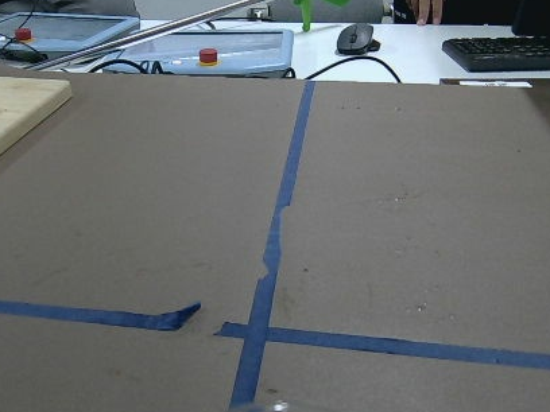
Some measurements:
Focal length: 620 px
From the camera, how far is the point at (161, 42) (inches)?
The depth of the point at (161, 42) is 41.9 in.
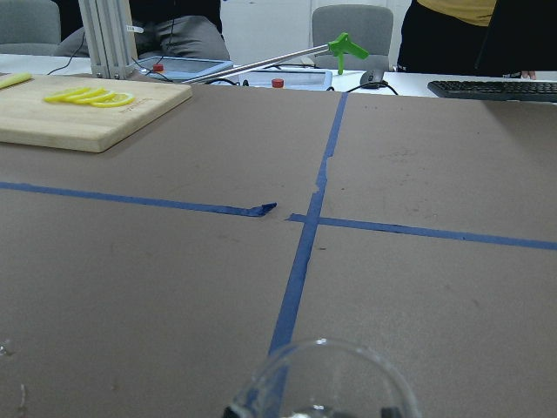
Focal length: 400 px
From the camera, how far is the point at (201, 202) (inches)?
The depth of the point at (201, 202) is 13.6 in.
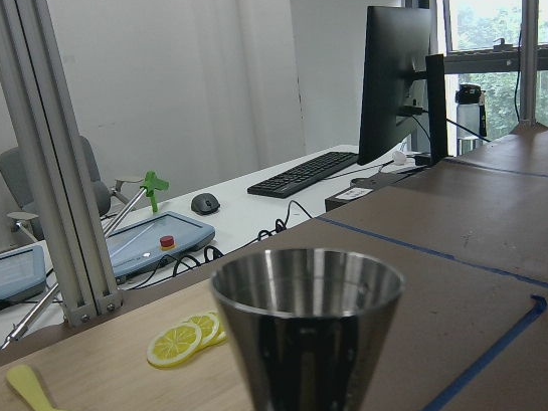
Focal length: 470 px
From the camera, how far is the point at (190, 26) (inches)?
The depth of the point at (190, 26) is 105.5 in.
